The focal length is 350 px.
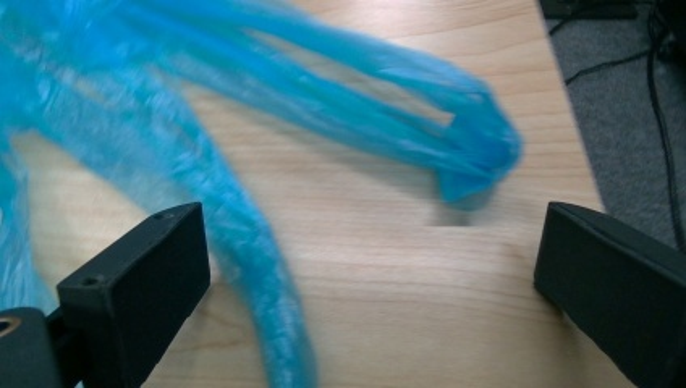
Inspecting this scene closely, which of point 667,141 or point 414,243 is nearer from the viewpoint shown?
point 414,243

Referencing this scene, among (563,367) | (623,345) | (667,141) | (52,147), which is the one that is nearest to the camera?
(623,345)

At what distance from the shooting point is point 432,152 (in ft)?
0.392

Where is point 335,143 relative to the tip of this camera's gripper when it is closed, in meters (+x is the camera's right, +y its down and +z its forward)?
(-0.011, -0.024, 0.012)

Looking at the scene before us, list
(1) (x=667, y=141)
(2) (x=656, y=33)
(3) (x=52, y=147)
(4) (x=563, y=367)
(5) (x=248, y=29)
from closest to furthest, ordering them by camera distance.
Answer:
(4) (x=563, y=367) < (3) (x=52, y=147) < (5) (x=248, y=29) < (1) (x=667, y=141) < (2) (x=656, y=33)

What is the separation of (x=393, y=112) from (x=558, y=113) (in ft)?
0.195

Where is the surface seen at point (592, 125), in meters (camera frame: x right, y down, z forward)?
(0.681, -0.186, 0.946)

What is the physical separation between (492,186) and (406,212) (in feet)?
0.100

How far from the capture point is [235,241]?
0.101m

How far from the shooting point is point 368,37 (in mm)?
147

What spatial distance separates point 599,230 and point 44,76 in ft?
0.648

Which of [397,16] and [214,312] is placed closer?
[214,312]

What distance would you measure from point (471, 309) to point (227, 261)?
68 mm

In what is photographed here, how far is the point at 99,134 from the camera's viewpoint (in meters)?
0.130

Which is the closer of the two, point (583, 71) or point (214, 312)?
point (214, 312)

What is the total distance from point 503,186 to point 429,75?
5.1 cm

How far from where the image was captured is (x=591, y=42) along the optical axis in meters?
1.082

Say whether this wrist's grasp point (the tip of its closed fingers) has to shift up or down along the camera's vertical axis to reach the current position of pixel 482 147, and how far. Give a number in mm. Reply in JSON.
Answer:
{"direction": "up", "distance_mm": 22}

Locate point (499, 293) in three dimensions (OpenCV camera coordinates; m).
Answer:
(0.044, 0.028, 0.099)

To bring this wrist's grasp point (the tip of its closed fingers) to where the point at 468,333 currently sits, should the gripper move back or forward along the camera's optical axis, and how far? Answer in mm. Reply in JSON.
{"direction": "back", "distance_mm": 19}

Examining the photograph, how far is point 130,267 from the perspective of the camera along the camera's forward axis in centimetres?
6.1

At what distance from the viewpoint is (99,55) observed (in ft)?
0.487

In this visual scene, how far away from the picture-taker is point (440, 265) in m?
0.103

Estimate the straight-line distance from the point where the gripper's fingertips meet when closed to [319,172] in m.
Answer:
0.022

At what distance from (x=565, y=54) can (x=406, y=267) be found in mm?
1253

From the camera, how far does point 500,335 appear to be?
0.094m

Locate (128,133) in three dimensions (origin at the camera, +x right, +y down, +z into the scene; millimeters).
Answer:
(-79, -22, 129)
